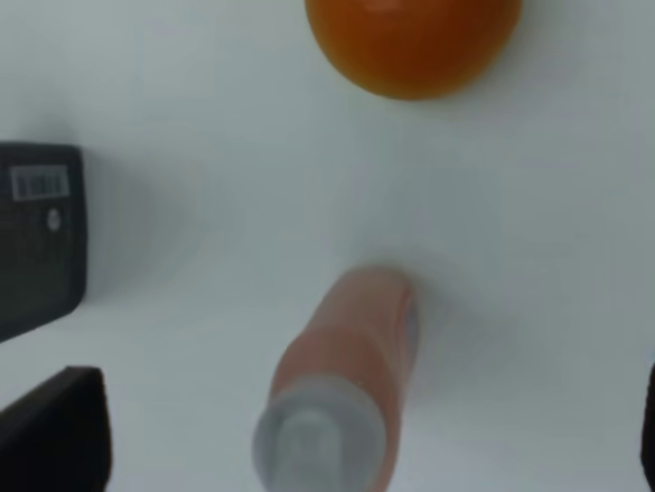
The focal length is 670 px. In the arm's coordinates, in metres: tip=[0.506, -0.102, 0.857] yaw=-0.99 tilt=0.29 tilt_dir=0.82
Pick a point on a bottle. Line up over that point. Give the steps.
Bottle: at (327, 433)
Where the gripper would land: (393, 290)
Offset right in the image ≈ -0.013 m
Offset up in the image ≈ -0.014 m
Image right, in the arm's axes = (cos(yaw), sin(yaw)) = (cos(-0.99), sin(-0.99)) = (0.549, -0.836)
Image up, in the arm's axes = (-sin(yaw), cos(yaw)) = (0.836, 0.549)
Move = offset right × image right + offset up × image up = -0.013 × (0.549, -0.836) + (-0.014) × (0.836, 0.549) = (-0.019, 0.003) m
Target = tip + move = (0.506, -0.102) + (-0.019, 0.003) = (0.487, -0.099) m
Length of the move = √((-0.019)² + 0.003²) = 0.019 m
Lined up already (within 0.02 m)? 0.019 < 0.02, so yes
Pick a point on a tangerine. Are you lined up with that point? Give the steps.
Tangerine: at (409, 26)
Where the gripper would land: (393, 290)
Offset right in the image ≈ 0.004 m
Offset up in the image ≈ 0.079 m
Image right, in the arm's axes = (cos(yaw), sin(yaw)) = (cos(-0.99), sin(-0.99)) = (0.549, -0.836)
Image up, in the arm's axes = (-sin(yaw), cos(yaw)) = (0.836, 0.549)
Move = offset right × image right + offset up × image up = 0.004 × (0.549, -0.836) + 0.079 × (0.836, 0.549) = (0.068, 0.040) m
Target = tip + move = (0.506, -0.102) + (0.068, 0.040) = (0.574, -0.062) m
Length of the move = √(0.068² + 0.040²) = 0.079 m
Lined up (within 0.02 m)? 0.079 ≥ 0.02, so no
